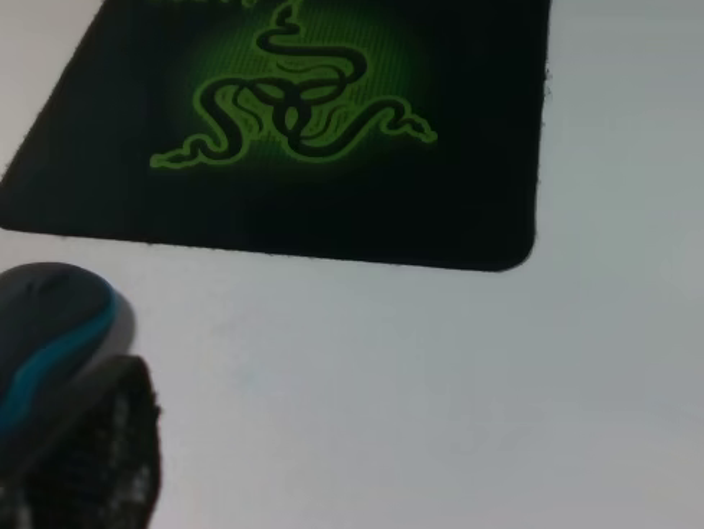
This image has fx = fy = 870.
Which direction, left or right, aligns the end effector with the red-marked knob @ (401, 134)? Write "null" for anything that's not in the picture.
null
Give a pixel on a mouse, and its distance along the optical axis in cm. Write "null" for anything that's not in the picture.
(51, 325), 37.5 centimetres
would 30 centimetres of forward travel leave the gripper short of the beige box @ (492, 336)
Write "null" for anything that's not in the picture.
null
